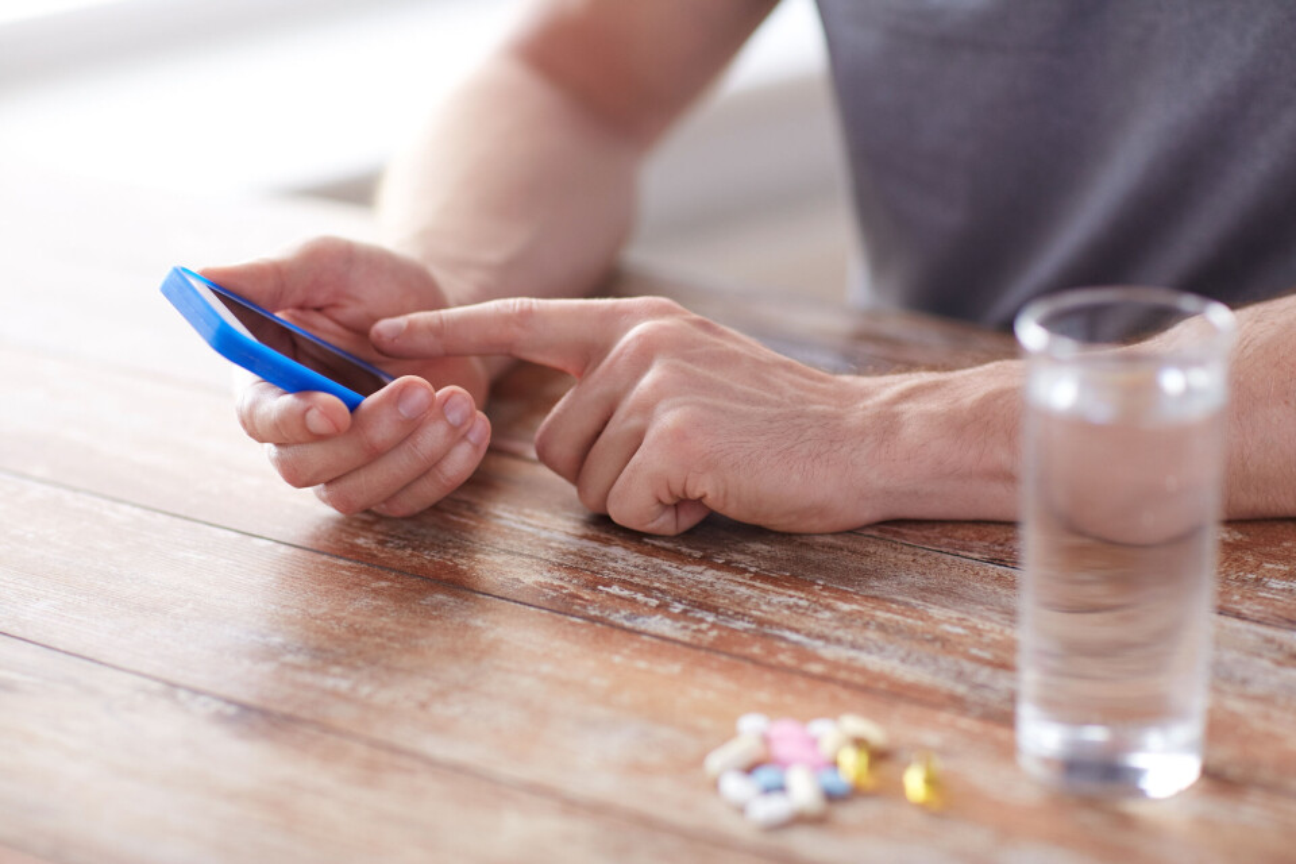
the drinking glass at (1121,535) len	14.6 cm
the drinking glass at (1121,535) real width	5.5 cm
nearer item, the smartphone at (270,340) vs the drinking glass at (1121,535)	The drinking glass
